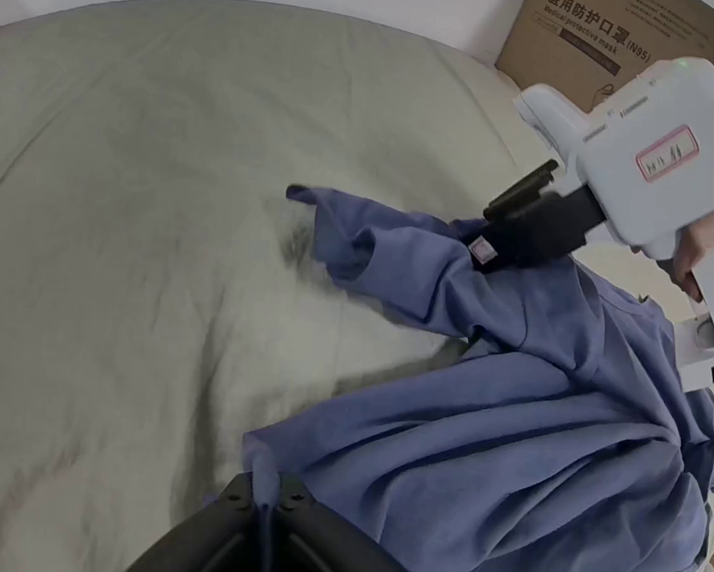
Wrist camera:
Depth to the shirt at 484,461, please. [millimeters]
158
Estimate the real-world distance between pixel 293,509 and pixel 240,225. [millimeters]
177
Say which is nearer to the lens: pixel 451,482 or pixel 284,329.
pixel 451,482
